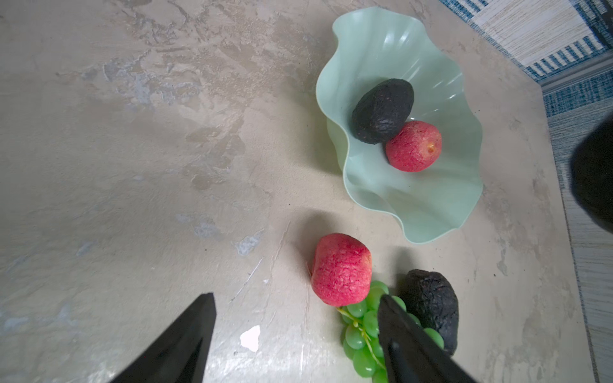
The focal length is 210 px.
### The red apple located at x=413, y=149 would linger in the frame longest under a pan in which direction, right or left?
right

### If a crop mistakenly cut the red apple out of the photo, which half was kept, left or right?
left

